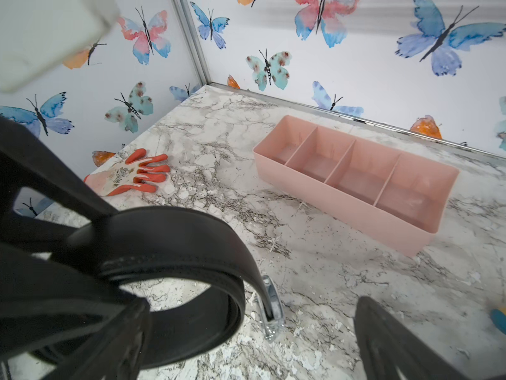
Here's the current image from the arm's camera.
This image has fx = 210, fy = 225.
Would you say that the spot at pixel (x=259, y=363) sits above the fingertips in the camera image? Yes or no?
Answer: no
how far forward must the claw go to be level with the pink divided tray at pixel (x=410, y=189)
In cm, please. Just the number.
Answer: 26.1
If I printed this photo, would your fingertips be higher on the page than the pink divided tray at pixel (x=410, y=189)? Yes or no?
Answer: no
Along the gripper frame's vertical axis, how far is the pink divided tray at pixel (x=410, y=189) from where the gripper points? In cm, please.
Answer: down: 7.4
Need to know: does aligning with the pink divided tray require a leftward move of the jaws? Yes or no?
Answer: no
